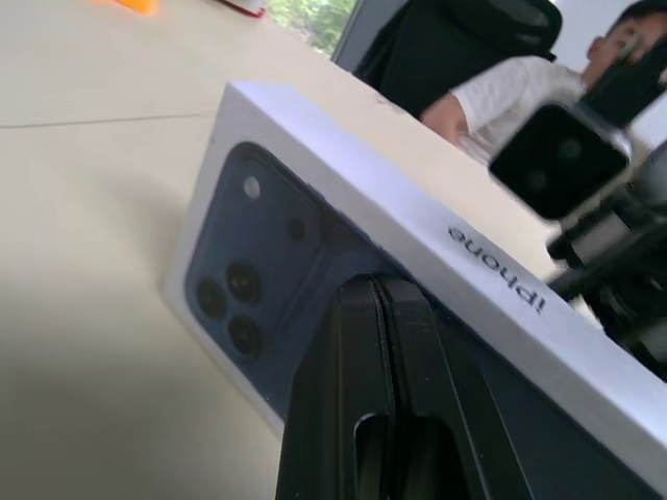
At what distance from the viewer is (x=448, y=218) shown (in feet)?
0.370

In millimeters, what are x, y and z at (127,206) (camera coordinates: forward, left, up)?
(188, 95, 20)

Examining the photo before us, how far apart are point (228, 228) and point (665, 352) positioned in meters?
0.144

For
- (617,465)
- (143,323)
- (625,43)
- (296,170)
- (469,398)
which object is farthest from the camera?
(625,43)

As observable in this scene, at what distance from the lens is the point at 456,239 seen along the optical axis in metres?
0.105

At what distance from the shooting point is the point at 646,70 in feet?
0.462

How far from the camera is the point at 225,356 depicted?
0.145 meters

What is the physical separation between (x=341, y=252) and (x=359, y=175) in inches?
0.82

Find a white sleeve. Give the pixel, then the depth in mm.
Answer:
[500, 88], 959 mm

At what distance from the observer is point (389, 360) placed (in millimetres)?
67

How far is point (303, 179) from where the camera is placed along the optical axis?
0.110 m

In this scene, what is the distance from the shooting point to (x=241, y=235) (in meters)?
0.125

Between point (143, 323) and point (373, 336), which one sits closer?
point (373, 336)

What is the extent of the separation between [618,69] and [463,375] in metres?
0.145

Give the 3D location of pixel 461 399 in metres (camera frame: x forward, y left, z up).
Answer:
(0.061, -0.019, -0.022)

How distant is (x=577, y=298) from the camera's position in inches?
5.66

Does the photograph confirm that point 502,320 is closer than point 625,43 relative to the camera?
Yes

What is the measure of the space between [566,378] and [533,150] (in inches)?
4.24
